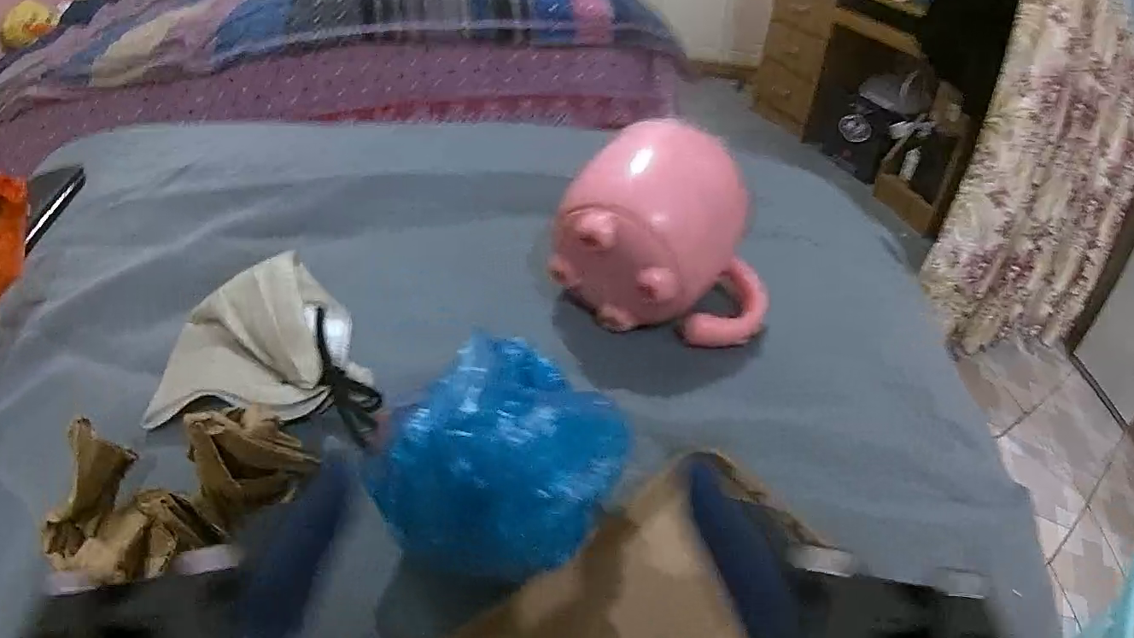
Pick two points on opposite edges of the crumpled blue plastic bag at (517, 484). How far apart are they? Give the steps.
True span ≈ 5.0 cm
Edges: (403, 405), (589, 533)
Span in pixels = sqrt((589 - 403)^2 + (533 - 405)^2) = 226 px
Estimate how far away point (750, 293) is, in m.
0.23
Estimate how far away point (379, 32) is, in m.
0.91
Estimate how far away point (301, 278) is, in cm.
19.9
